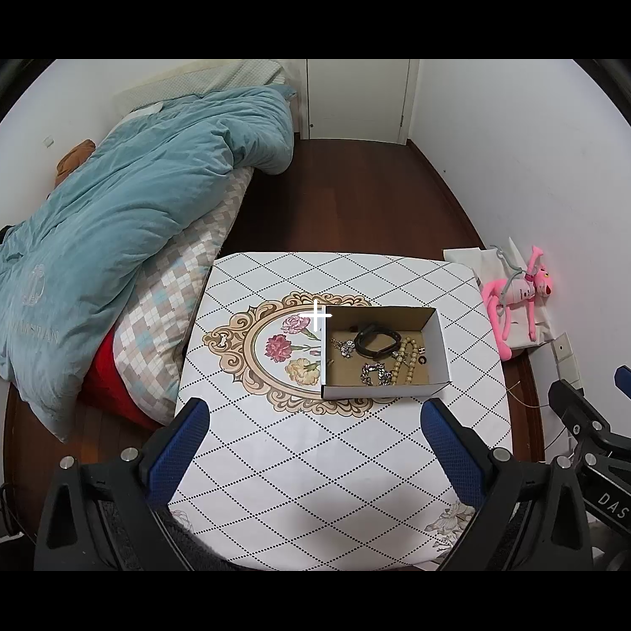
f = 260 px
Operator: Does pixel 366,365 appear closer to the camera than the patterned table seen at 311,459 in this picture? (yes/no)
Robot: No.
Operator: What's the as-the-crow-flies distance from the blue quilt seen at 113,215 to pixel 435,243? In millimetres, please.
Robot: 1322
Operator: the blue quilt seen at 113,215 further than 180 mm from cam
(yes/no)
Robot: Yes.
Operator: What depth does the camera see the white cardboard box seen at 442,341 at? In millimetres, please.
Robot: 344
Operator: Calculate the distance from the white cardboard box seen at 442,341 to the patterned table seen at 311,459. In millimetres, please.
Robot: 253
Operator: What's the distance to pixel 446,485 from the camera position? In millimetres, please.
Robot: 291
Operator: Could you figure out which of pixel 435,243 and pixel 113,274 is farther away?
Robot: pixel 435,243
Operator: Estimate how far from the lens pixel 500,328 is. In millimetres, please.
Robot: 705
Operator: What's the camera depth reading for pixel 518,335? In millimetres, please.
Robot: 690
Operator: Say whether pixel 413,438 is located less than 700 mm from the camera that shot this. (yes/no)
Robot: Yes.
